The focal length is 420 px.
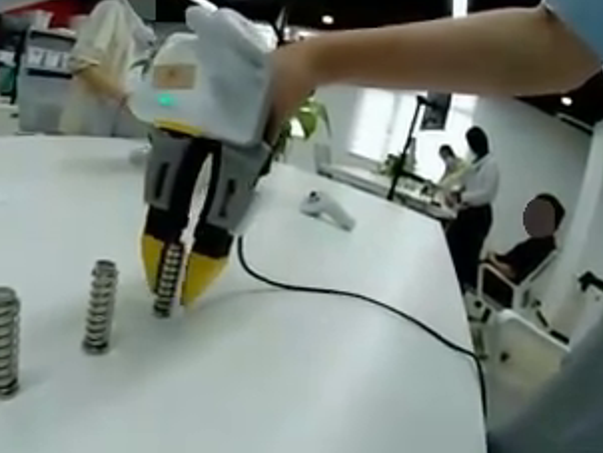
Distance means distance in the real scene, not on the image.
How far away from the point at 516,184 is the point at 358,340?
202.30 inches

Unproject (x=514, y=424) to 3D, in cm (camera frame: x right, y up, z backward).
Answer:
(17.7, -13.7, -27.4)

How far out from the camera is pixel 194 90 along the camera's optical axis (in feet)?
0.715

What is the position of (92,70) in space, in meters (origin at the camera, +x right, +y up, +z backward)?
(-0.686, 0.581, -1.294)

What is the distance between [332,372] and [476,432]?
129 mm

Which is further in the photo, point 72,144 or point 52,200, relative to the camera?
point 72,144

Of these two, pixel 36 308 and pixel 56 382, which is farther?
pixel 36 308

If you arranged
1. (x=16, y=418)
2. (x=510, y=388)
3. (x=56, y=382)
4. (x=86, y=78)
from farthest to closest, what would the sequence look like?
(x=86, y=78), (x=510, y=388), (x=56, y=382), (x=16, y=418)

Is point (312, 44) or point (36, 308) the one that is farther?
point (312, 44)

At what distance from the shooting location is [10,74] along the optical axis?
3189mm

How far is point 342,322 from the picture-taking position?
396 millimetres

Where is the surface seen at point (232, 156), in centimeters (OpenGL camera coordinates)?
(-4.4, 4.6, -27.5)

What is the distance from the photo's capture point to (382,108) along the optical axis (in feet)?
17.757

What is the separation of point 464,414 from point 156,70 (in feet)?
1.077

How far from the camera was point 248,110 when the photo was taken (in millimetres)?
237

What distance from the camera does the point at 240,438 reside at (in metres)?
0.199

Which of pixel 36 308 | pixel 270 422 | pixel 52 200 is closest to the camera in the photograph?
pixel 270 422

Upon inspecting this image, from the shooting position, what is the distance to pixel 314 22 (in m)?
5.433

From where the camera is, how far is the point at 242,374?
25.9cm

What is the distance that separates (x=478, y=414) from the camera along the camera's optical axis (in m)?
0.312

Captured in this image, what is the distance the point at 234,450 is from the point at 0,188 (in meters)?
0.517

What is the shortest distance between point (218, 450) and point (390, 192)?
291.5 centimetres

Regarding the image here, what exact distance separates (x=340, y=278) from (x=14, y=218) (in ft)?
1.300
